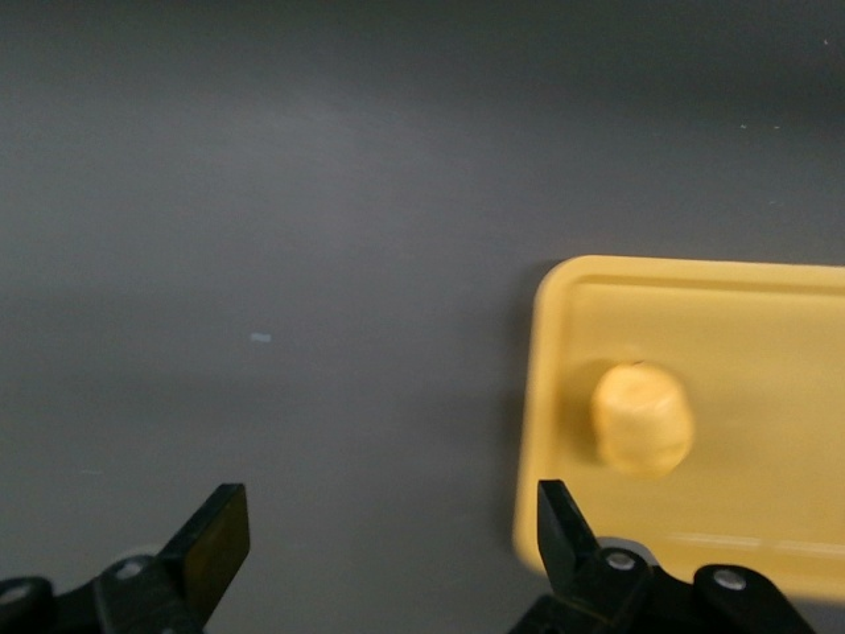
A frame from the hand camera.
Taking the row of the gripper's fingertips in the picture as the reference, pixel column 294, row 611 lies below it.
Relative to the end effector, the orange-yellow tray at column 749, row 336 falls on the right.
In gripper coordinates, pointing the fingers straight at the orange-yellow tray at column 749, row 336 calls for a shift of 0.259 m right and 0.032 m up.
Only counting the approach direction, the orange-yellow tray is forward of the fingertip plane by 0.232 m.
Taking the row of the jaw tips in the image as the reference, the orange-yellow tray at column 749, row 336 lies above it.
